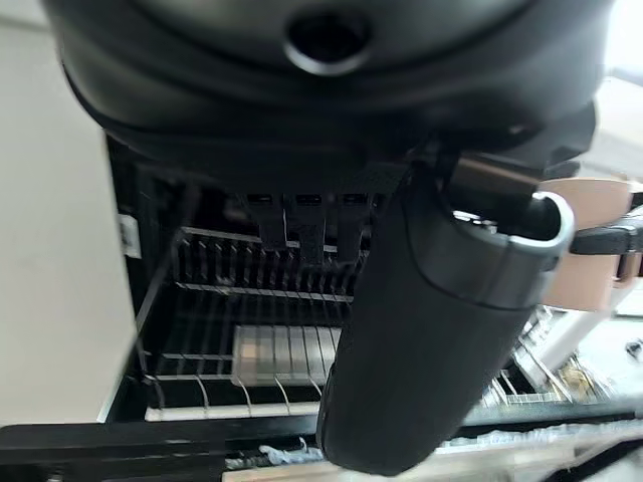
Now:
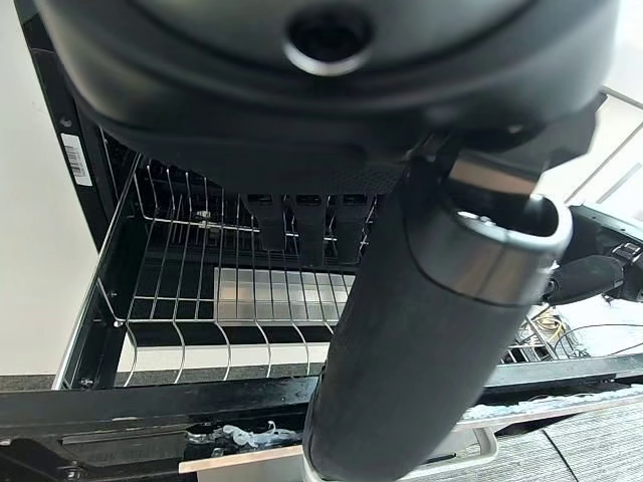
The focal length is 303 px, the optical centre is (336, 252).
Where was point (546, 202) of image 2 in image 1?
on the gripper
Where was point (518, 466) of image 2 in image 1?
out of view
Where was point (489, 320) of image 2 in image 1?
on the gripper
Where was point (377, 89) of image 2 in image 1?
on the gripper
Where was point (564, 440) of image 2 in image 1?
out of view
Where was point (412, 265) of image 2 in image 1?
on the gripper
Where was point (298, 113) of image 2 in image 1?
on the gripper
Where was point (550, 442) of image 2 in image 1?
out of view
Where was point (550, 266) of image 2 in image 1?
on the gripper
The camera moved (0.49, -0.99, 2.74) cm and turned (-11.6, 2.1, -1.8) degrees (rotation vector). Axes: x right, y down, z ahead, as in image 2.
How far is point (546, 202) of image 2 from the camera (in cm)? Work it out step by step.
Match in image 1: it moves with the camera, so can't triangulate
Estimated depth ≈ 6.3 cm
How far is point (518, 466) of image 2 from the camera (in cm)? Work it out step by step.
Match in image 1: out of view, so can't triangulate
Estimated depth ≈ 78.8 cm
